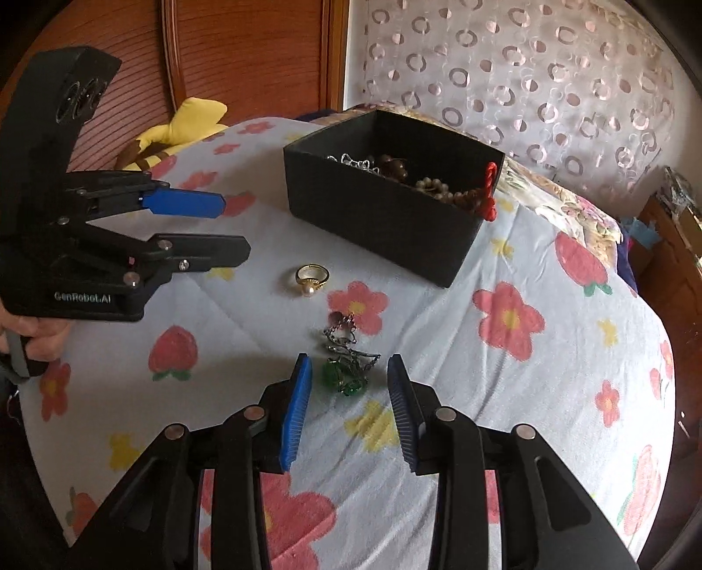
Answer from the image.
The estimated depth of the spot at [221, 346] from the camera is 0.13 meters.
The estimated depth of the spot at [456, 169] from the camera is 0.21 meters.
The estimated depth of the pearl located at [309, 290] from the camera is 0.15 meters.
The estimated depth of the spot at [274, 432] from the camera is 0.07 meters.
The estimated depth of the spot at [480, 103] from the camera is 1.33 meters.
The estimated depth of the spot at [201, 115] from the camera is 0.45 meters.
